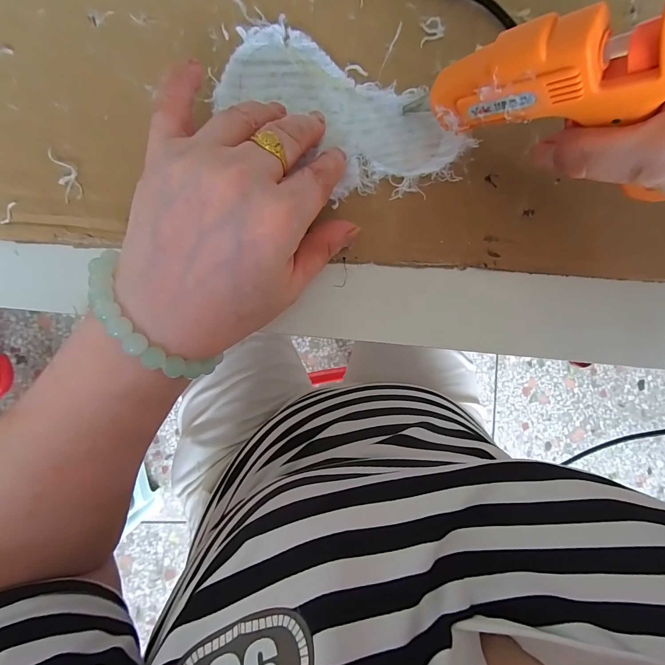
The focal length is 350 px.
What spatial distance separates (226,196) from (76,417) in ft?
0.404

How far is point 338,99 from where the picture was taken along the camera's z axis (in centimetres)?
20.4

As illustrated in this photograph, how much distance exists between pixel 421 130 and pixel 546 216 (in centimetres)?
10.0

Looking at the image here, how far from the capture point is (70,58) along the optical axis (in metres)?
0.183

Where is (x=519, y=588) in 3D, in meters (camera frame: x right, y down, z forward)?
(0.083, 0.113, 0.153)

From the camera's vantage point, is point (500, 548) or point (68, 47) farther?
point (68, 47)

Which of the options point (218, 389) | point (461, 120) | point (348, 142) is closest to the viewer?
point (461, 120)

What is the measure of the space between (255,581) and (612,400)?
1394 mm

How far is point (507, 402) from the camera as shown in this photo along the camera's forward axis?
108.3 cm

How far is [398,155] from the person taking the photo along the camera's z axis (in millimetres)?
208

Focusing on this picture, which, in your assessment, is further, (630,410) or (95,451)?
(630,410)

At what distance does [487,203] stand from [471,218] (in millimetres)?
14

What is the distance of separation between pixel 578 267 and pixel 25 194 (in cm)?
33.1

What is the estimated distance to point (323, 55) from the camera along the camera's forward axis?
0.200m

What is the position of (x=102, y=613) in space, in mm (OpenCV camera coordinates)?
(-115, 140, 173)

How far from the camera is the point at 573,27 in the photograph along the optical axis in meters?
0.132

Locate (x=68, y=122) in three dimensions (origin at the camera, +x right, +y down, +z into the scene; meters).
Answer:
(-0.139, -0.111, 0.183)

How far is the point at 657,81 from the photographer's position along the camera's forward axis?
129 millimetres

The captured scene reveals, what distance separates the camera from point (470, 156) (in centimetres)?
22.1

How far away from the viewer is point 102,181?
18.7 cm

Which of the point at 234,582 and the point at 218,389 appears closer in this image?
the point at 234,582

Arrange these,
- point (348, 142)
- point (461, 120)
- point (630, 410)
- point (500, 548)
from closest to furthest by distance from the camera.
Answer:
point (500, 548)
point (461, 120)
point (348, 142)
point (630, 410)

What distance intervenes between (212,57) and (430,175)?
0.140 metres
